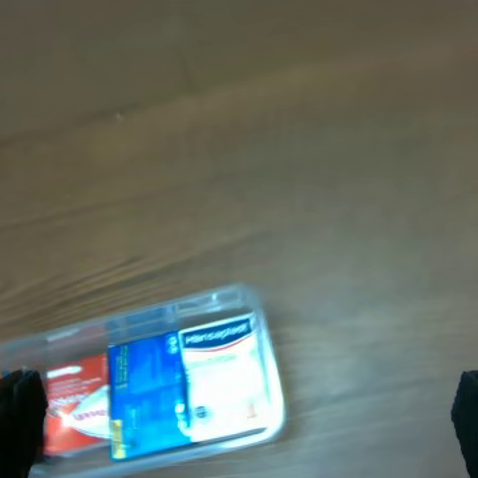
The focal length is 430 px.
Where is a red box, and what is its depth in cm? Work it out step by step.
Position in the image: (77, 379)
Edge pixels: (74, 362), (77, 451)
Size in pixels = sqrt((77 - 74)^2 + (451 - 362)^2) = 89 px
Real size: about 8.9 cm
Distance from the camera = focal length * real size / size in pixels = 430 * 8.9 / 89 = 43.0 cm
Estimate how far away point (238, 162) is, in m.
0.575
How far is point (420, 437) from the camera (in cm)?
39.8
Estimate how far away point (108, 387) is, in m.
0.447
